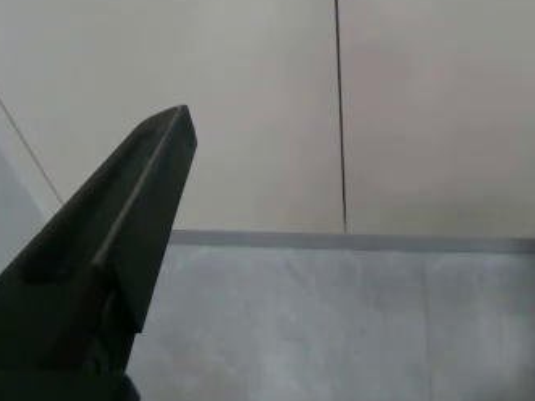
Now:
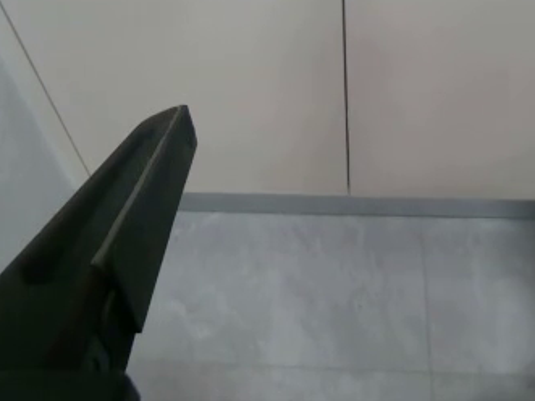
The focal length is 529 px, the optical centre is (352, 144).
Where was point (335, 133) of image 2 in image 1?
[330, 170]
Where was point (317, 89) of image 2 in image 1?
[310, 126]
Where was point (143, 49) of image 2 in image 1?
[118, 85]
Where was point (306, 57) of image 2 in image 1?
[297, 93]
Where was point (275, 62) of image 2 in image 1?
[264, 98]
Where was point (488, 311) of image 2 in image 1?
[495, 356]
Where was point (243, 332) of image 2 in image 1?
[232, 380]
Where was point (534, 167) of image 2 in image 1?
out of view
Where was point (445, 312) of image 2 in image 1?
[448, 358]
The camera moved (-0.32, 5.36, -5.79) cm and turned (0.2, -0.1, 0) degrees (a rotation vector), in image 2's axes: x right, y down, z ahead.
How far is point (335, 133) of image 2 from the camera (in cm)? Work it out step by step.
In image 1: (330, 170)
Lens distortion: small
Corrected for the turn = (330, 170) rotated by (-0.2, 0.1, 0) degrees = (331, 172)
Parallax in y = 172 − 133 = 39 px
Pixels from centre = 172 − 144 = 28 px
Depth = (focal length × move down − pixels from centre × move ahead) / parallax = (529 × 5.36 − 28 × (-5.79)) / 39 = (2835.44 − (-162.12)) / 39 = 2997.56 / 39 = 76.9 cm
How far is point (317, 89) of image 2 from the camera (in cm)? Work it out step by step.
In image 1: (310, 126)
Lens distortion: small
Corrected for the turn = (310, 126) rotated by (-0.2, 0.1, 0) degrees = (311, 128)
Parallax in y = 128 − 89 = 39 px
Pixels from centre = 128 − 144 = -16 px
Depth = (focal length × move down − pixels from centre × move ahead) / parallax = (529 × 5.36 − (-16) × (-5.79)) / 39 = (2835.44 − 92.64) / 39 = 2742.8 / 39 = 70.3 cm
